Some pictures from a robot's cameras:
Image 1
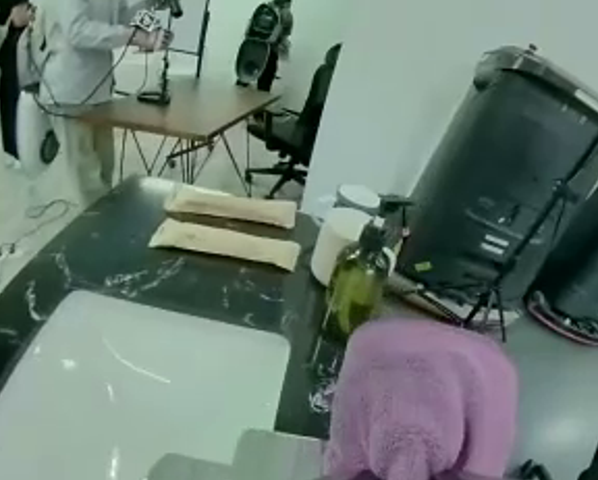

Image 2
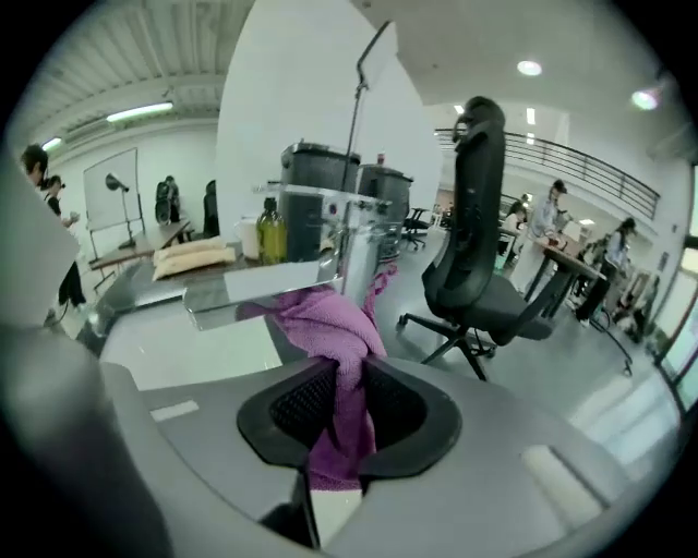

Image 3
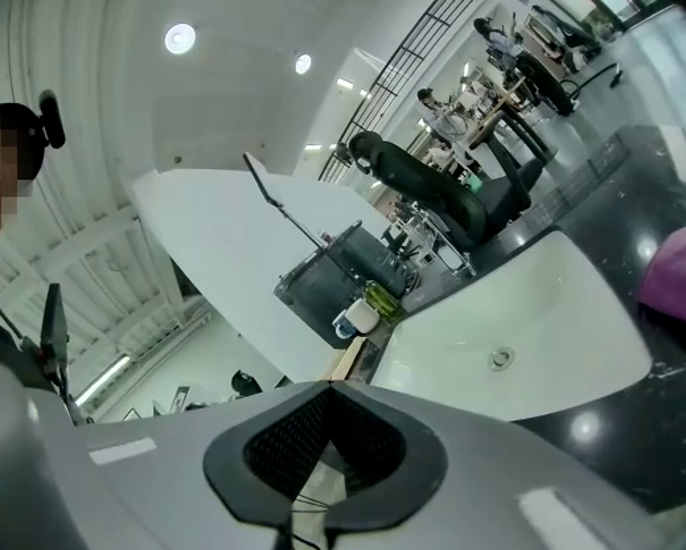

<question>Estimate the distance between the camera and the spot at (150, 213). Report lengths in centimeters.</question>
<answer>98.9 centimetres.</answer>
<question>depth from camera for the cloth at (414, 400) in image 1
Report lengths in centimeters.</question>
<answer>9.2 centimetres.</answer>
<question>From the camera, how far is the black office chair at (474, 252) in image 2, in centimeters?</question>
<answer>47.4 centimetres.</answer>
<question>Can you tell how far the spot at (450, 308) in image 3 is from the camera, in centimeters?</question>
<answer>44.0 centimetres.</answer>
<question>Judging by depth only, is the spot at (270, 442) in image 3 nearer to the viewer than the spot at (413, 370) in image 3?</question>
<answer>Yes.</answer>
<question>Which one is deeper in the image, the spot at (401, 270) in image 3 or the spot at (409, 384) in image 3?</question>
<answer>The spot at (401, 270) in image 3.</answer>
